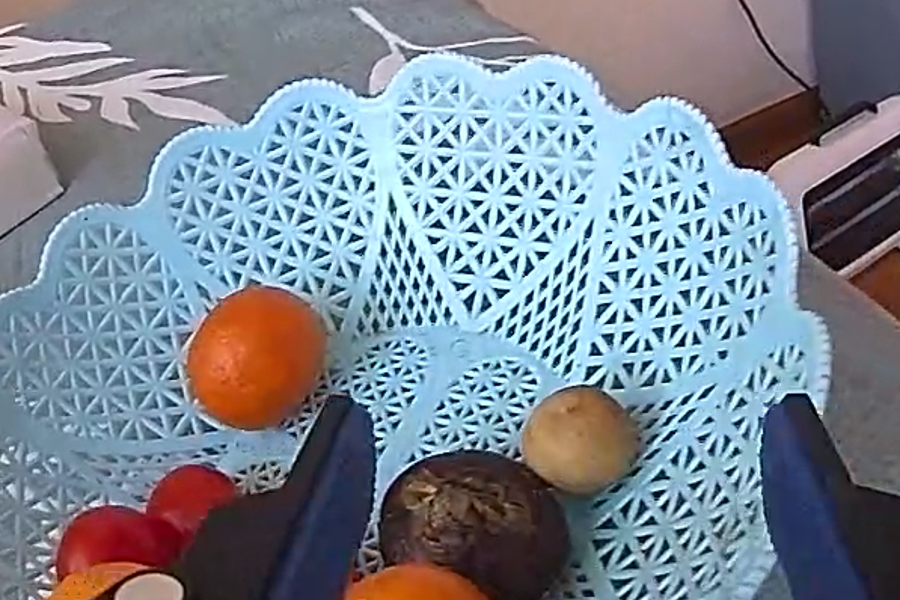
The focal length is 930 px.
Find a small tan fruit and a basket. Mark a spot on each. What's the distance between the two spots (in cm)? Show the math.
Small tan fruit: at (579, 439), depth ≈ 19.7 cm
Basket: at (421, 195), depth ≈ 27.3 cm
Difference in the image plane ≈ 6.9 cm
Depth difference = 27.3 - 19.7 = 7.6 cm
Distance = sqrt(difference in the image plane^2 + depth difference^2) = sqrt(6.9^2 + 7.6^2) = 10.3 cm
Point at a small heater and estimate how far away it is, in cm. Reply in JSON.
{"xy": [866, 187], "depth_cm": 128.5}
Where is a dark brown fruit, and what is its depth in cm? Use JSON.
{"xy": [474, 534], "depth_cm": 18.3}
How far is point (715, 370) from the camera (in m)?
0.203
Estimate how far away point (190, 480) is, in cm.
20.7
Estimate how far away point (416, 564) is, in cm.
18.2
